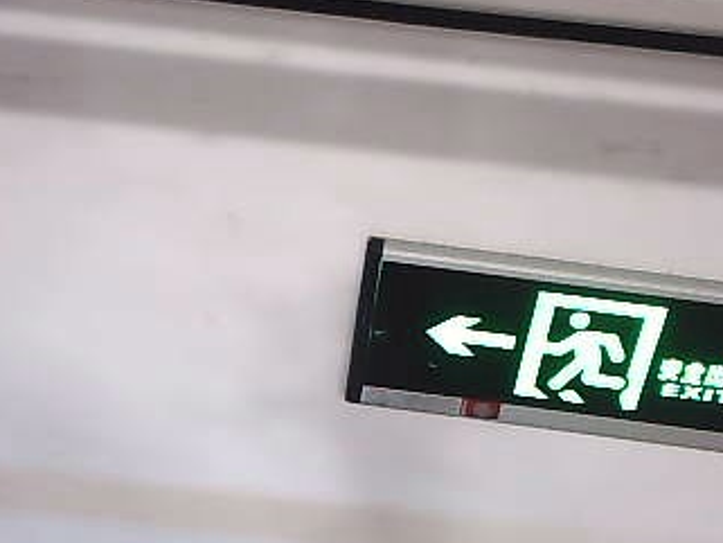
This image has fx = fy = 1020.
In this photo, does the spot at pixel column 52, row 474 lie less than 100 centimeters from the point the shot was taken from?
yes
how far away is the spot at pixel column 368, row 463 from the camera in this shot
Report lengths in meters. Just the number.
0.746
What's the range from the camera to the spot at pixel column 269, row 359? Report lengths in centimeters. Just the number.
67.3
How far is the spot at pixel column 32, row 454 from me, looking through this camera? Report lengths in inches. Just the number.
28.5
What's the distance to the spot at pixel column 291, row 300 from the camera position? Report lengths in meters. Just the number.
0.641
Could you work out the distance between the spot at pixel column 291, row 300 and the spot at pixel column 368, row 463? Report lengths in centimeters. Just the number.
16.7
